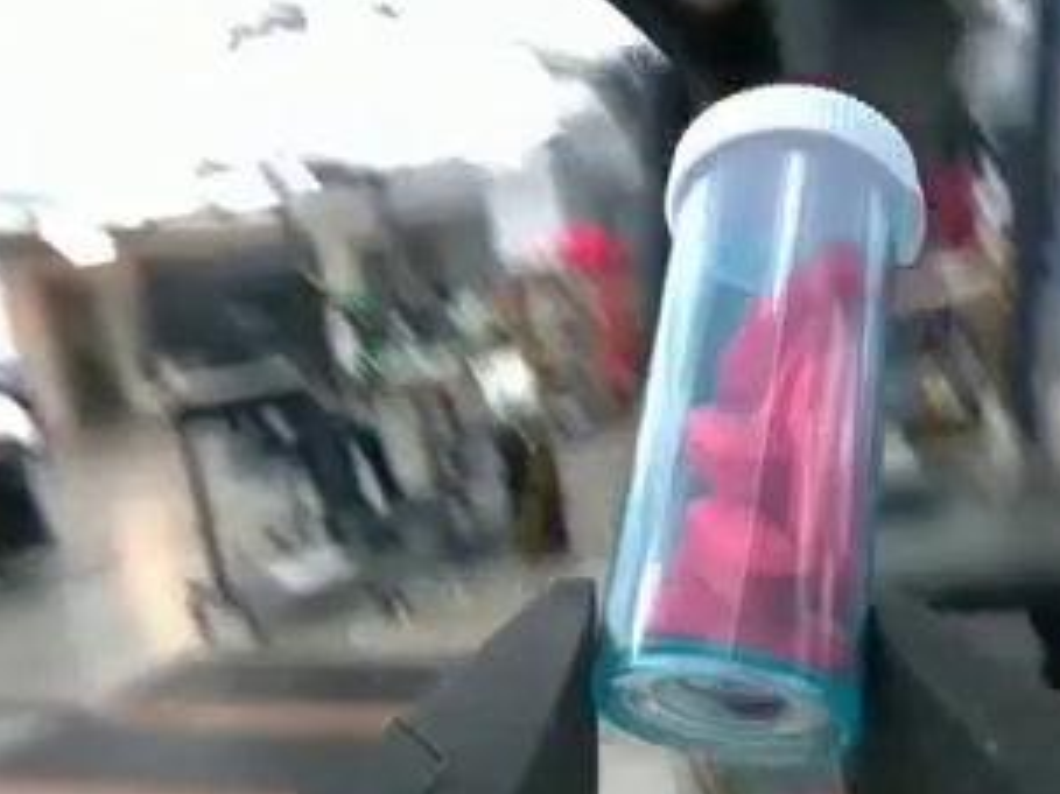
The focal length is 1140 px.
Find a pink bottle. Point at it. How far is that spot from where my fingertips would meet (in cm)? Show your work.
Where the fingertips would meet: pixel (720, 631), depth ≈ 11.0 cm
Pink bottle: pixel (764, 477), depth ≈ 9.6 cm
Forward = object depth - fingertip depth = 9.6 - 11.0 = -1.4 cm
Right of the fingertips ≈ 0.2 cm
Down from the fingertips ≈ -1.5 cm
Distance = sqrt(forward^2 + right^2 + down^2) = sqrt((-1.4)^2 + 0.2^2 + (-1.5)^2) = 2.1 cm
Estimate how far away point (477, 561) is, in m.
4.604
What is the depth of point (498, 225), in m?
4.856
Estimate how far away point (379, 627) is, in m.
4.091
